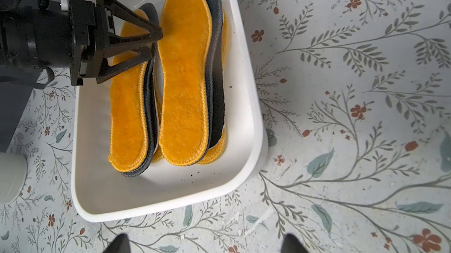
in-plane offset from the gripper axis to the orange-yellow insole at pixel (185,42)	left by 3.1 centimetres; up by 1.1 centimetres
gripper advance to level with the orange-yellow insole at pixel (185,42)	25.5 centimetres
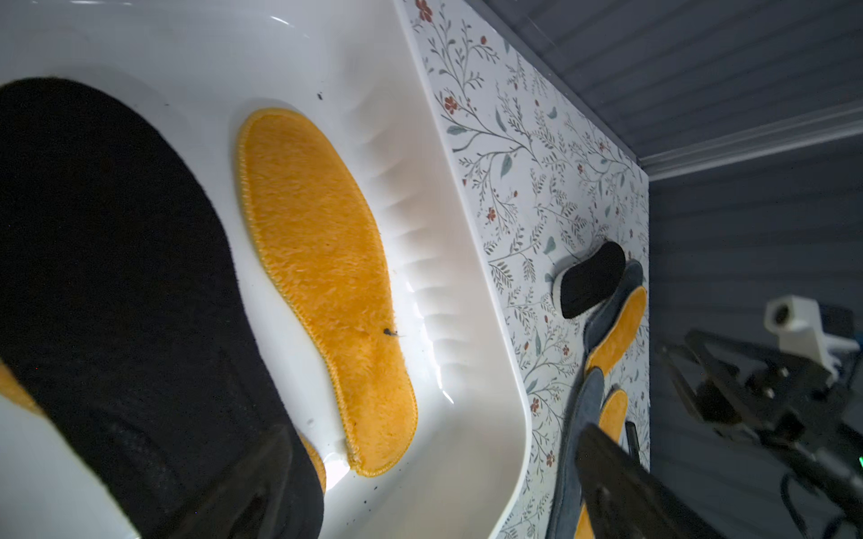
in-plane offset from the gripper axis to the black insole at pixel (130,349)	left by 12.0 centimetres; up by 0.7 centimetres
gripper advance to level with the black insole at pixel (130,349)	3.2 centimetres
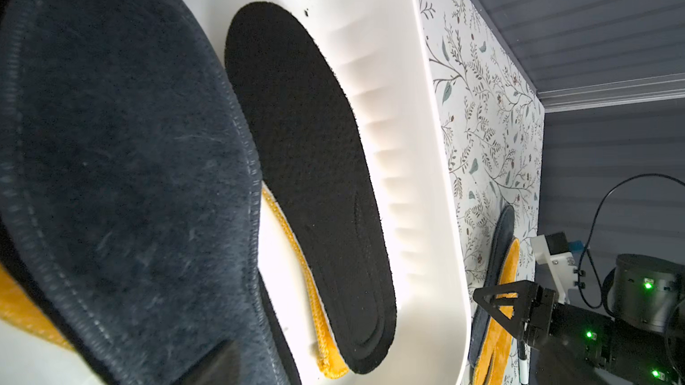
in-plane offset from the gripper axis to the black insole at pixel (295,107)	left by 5.3 centimetres; up by 4.5 centimetres
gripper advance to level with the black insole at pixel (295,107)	11.5 centimetres
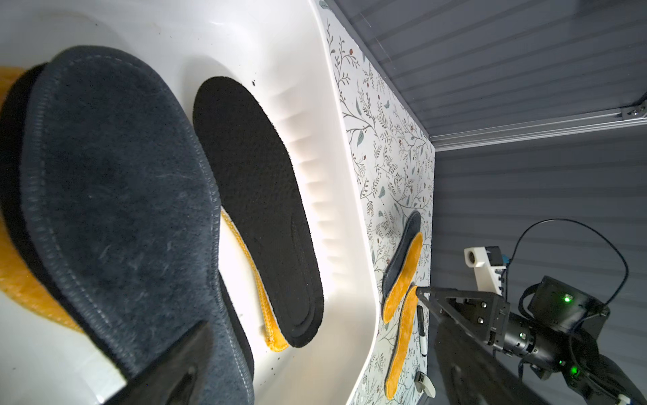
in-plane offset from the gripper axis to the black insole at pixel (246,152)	left by 6.3 centimetres; up by 3.8 centimetres
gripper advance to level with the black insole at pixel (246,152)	12.1 centimetres
